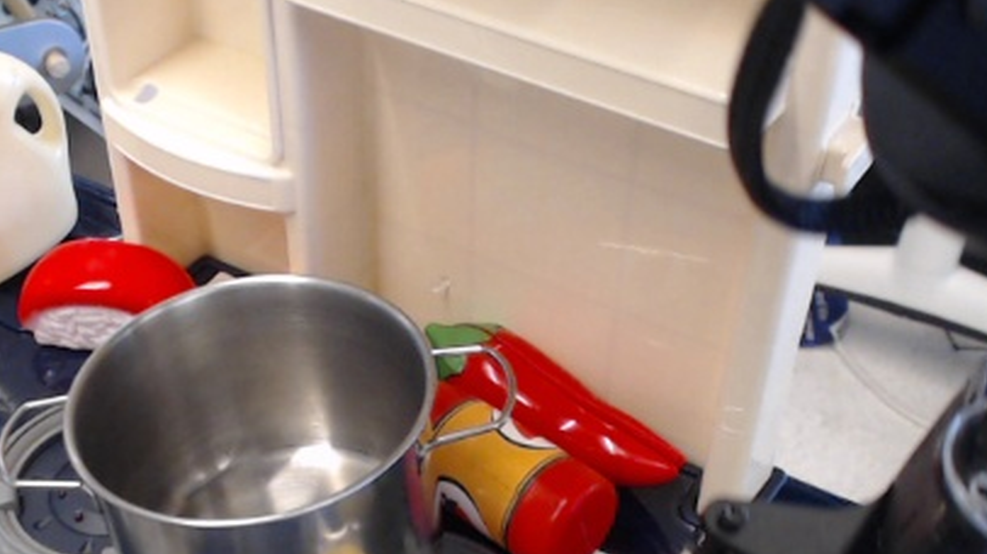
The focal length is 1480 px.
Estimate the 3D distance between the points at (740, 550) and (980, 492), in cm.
5.6
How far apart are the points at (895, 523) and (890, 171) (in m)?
0.14
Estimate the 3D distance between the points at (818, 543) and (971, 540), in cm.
4.1
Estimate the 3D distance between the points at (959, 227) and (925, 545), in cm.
12.3
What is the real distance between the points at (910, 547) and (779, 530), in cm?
3.1
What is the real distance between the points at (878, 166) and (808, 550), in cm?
14.2
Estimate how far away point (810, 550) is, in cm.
31.3
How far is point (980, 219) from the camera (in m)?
0.17
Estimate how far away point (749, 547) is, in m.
0.31
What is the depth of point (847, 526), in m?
0.32
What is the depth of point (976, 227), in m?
0.17
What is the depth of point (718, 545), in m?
0.32
